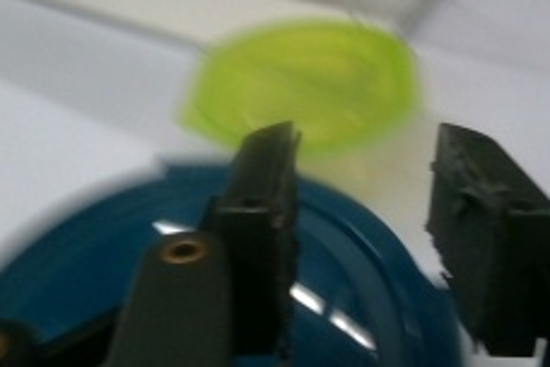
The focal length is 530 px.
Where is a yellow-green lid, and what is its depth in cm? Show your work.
Location: (314, 73)
Edge pixels: (194, 86), (416, 86)
Span in pixels = 416 − 194 = 222 px
True span ≈ 10.2 cm
Distance from the camera = focal length × true span ÷ span in pixels = 530 × 10.2 ÷ 222 = 24.4 cm
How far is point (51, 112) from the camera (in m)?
0.34
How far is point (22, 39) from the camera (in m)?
0.41
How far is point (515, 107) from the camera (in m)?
0.31
